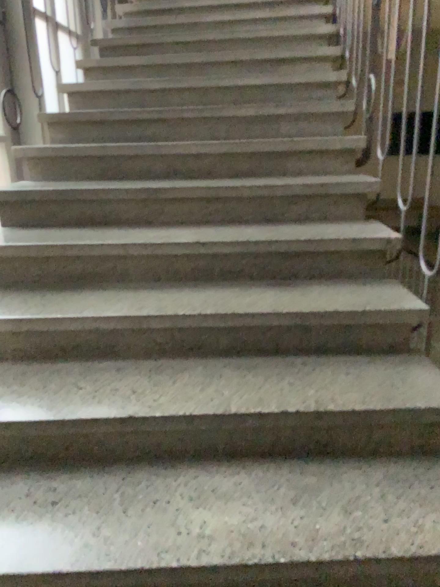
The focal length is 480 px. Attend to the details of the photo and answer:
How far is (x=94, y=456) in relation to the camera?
1279mm

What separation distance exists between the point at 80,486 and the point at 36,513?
0.12 meters

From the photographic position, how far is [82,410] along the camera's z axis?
4.09 feet

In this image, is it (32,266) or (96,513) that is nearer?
(96,513)

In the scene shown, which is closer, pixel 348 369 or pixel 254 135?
pixel 348 369

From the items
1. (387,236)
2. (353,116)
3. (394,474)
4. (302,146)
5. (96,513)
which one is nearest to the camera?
(96,513)

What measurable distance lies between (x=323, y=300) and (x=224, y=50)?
2192 mm

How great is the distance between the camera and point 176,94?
2.70m

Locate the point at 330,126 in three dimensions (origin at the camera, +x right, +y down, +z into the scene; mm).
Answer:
(538, -780, 2322)

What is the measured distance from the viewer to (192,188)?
1990 millimetres

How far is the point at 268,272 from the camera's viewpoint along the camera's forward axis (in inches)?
68.2

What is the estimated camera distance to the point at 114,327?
147 cm

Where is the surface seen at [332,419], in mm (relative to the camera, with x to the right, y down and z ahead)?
(292, 341, 1233)

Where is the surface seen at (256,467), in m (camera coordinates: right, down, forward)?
(0.10, 0.47, 1.25)

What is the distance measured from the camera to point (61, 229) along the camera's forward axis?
1.95 meters

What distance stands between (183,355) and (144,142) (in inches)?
51.7

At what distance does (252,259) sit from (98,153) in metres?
1.04

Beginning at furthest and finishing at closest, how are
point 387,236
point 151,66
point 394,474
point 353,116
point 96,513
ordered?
point 151,66, point 353,116, point 387,236, point 394,474, point 96,513

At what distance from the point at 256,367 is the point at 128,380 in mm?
382

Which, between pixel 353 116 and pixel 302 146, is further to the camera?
pixel 353 116

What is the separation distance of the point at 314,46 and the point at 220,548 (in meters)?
2.91

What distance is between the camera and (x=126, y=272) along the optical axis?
176 centimetres

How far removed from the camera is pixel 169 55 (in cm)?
304
